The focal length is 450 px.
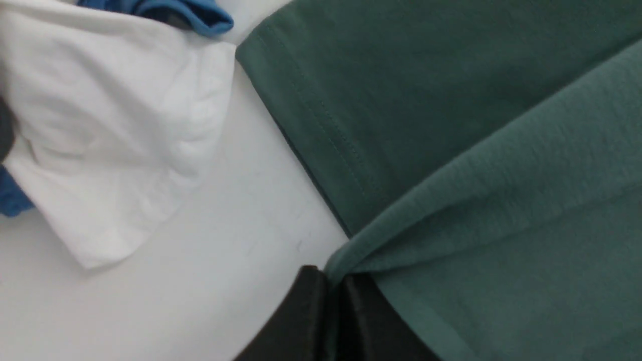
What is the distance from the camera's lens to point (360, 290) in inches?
3.92

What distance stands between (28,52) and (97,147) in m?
0.06

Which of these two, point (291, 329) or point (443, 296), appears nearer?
point (291, 329)

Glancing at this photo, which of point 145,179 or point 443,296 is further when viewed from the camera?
point 145,179

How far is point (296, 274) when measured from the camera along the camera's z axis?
0.22 meters

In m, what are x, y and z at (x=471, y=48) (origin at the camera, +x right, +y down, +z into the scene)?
(0.054, -0.050, 0.164)

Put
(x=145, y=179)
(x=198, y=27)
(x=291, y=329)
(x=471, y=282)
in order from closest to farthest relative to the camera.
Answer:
(x=291, y=329) → (x=471, y=282) → (x=198, y=27) → (x=145, y=179)

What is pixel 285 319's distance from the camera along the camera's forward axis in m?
0.09

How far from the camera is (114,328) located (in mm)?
276

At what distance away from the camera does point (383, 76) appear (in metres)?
0.18

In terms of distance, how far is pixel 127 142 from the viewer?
0.725ft

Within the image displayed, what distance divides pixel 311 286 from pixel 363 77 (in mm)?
111

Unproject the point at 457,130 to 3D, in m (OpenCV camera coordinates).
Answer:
(0.050, -0.021, 0.169)

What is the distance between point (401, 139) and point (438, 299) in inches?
2.46

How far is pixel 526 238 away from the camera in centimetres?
14.3

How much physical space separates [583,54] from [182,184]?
191 mm

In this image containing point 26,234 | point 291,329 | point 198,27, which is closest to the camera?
point 291,329

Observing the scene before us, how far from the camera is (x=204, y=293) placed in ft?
0.81

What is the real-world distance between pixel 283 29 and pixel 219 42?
0.099 feet

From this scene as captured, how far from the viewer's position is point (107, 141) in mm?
220

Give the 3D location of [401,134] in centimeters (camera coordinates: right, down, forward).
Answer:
(3.1, -2.0, 17.9)

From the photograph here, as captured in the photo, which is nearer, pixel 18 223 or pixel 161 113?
pixel 161 113

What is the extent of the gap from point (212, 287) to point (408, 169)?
0.13 metres
